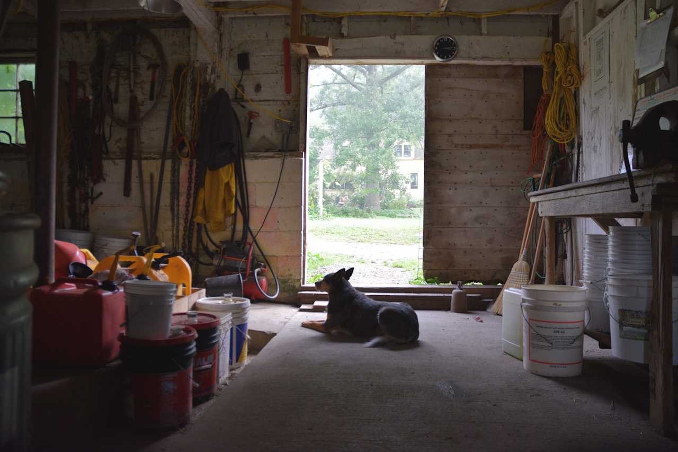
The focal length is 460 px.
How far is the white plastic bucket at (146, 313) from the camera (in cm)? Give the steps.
Opposite edges: (149, 280), (149, 339)
Real size across the view ≈ 27.5 cm
Size in pixels = 339 − 280 = 59 px
Depth = focal length × real size ÷ size in pixels = 460 × 27.5 ÷ 59 = 214.4 cm
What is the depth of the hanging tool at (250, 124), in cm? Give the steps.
Opposite edges: (256, 111), (246, 137)
Real size across the view ≈ 33.0 cm
Size in pixels = √((256 − 246)² + (137 − 111)²) = 28 px
Depth = focal length × real size ÷ size in pixels = 460 × 33.0 ÷ 28 = 542.1 cm
